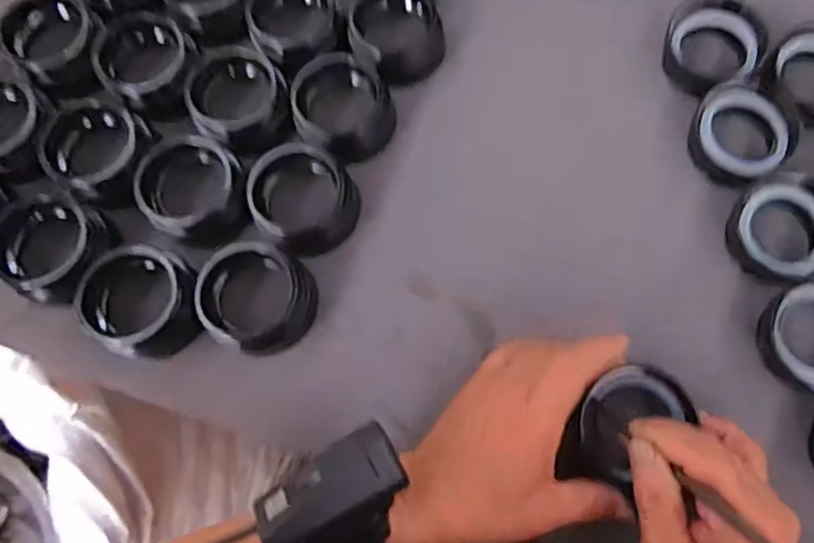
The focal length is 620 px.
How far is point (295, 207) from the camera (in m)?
0.37
